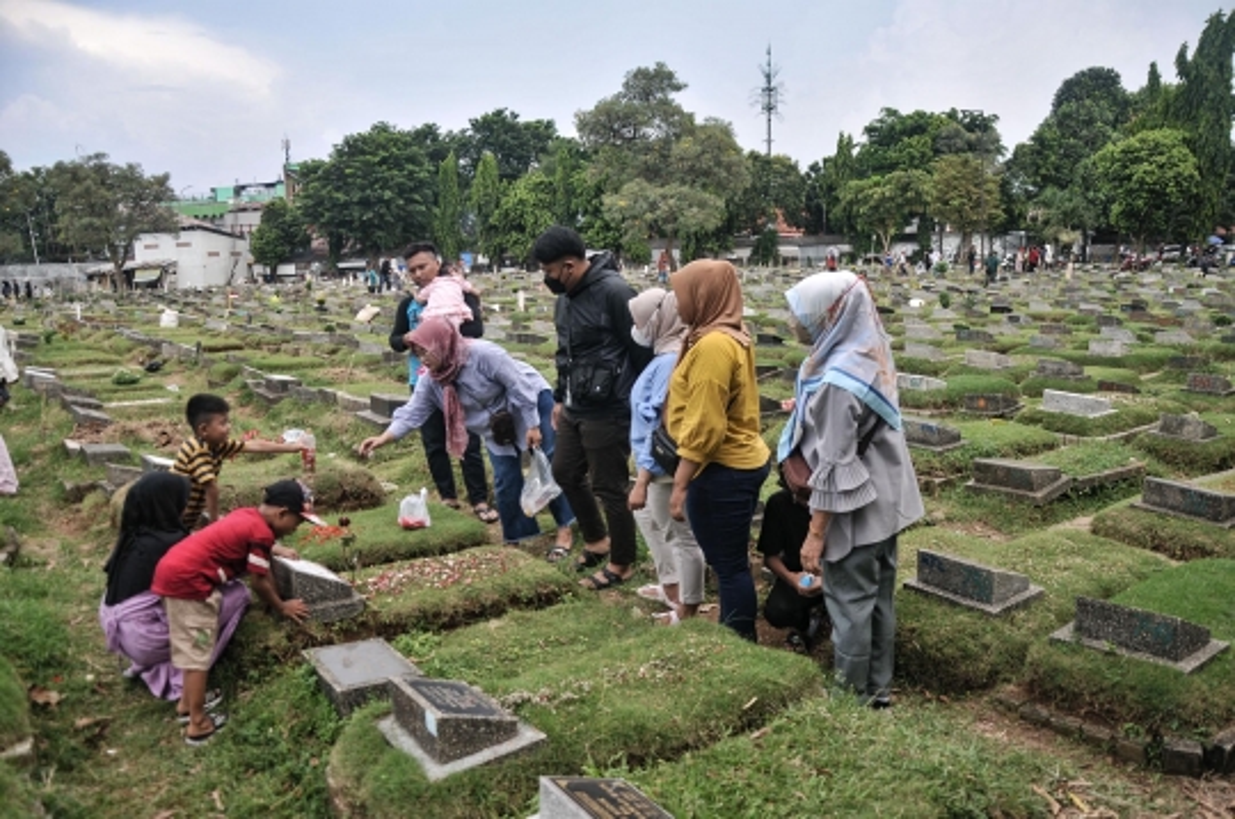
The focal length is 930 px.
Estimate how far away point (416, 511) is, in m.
5.660
